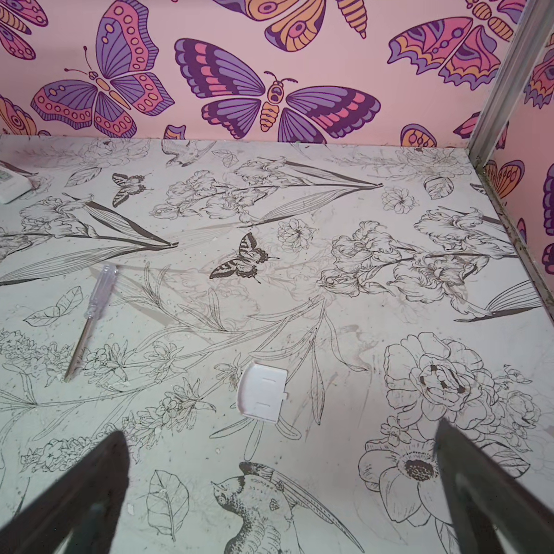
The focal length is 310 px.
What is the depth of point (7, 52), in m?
0.584
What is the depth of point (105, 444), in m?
0.086
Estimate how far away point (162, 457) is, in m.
0.273
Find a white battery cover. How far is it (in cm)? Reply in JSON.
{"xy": [261, 393], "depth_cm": 30.4}
